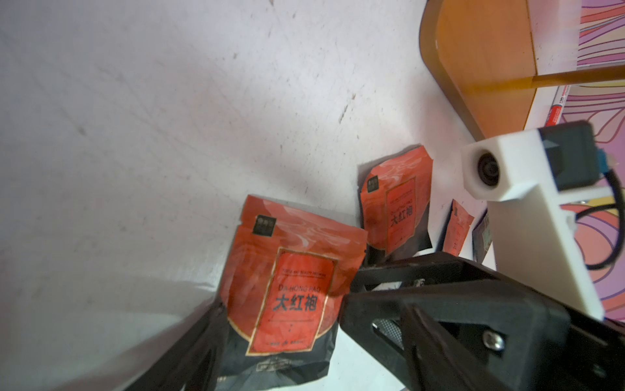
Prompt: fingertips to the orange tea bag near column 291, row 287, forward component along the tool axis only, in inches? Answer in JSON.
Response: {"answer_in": 0.6}

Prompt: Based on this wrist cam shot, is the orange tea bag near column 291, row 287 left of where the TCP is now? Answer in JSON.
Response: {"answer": true}

